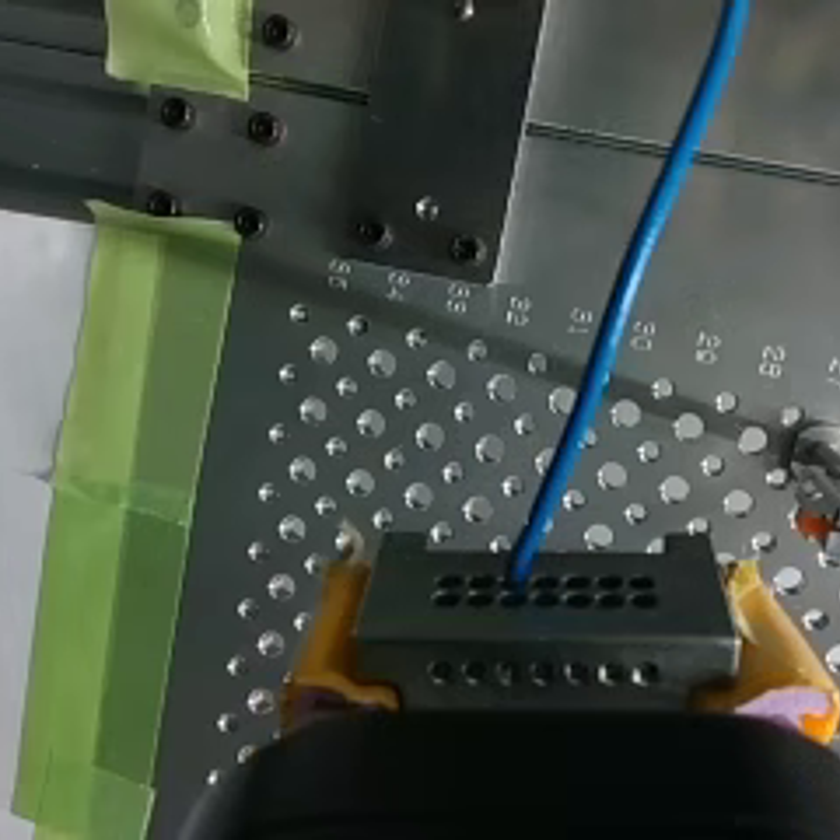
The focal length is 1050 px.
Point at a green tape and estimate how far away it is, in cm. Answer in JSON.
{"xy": [162, 271], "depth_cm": 34.7}
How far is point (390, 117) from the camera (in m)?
0.33
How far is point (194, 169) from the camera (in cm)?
34.2
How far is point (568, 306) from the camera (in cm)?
32.8
